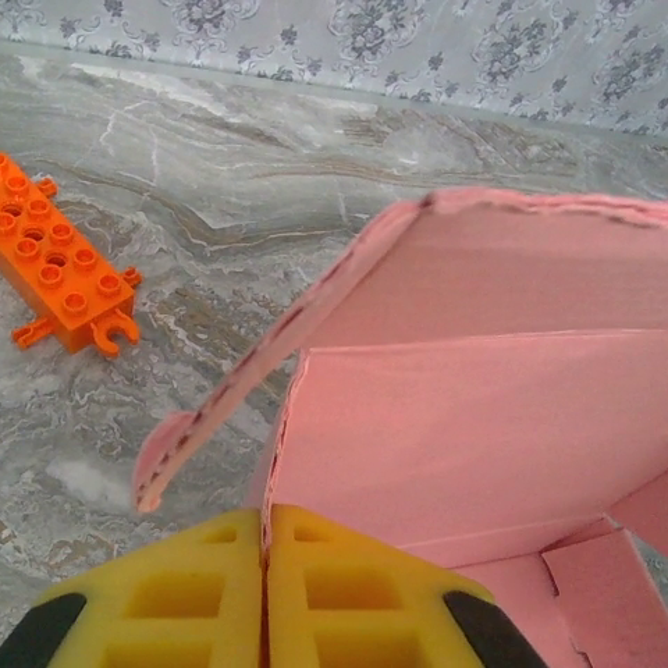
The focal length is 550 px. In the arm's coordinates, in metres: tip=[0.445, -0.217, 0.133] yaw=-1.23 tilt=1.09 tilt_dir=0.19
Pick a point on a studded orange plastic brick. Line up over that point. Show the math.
Studded orange plastic brick: pixel (31, 251)
Where the gripper would land: (170, 629)
Error right in the picture: about -0.072 m
Error up in the picture: about 0.132 m
Picture right, in the arm's axes = (cos(yaw), sin(yaw)) = (cos(-1.23), sin(-1.23)) = (0.334, -0.942)
Picture up, in the arm's axes = (-sin(yaw), cos(yaw)) = (0.942, 0.334)
Move = error right * picture right + error up * picture up = -0.072 * (0.334, -0.942) + 0.132 * (0.942, 0.334) = (0.100, 0.112) m
New position = tip + move = (0.445, -0.217) + (0.100, 0.112) = (0.545, -0.105) m
Distance to move = sqrt(0.100^2 + 0.112^2) = 0.150 m
Lined up before the move (within 0.02 m)? 0.150 >= 0.02, so no
